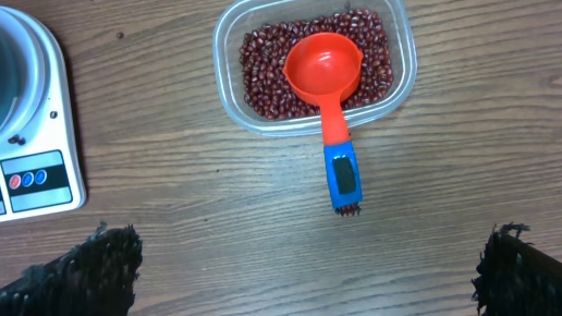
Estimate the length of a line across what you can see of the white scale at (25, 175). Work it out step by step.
Real span: about 20.6 cm
Edges: (27, 15), (27, 217)
Span in pixels = 217 - 15 = 202 px
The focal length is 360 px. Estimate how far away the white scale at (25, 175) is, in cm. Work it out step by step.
Distance from the camera = focal length * real span / span in pixels = 360 * 20.6 / 202 = 36.7 cm
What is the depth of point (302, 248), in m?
0.345
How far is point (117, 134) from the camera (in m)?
0.369
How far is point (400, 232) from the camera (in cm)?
33.7
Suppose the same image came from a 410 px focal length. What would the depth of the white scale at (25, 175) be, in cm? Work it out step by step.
Distance from the camera = focal length * real span / span in pixels = 410 * 20.6 / 202 = 41.8 cm
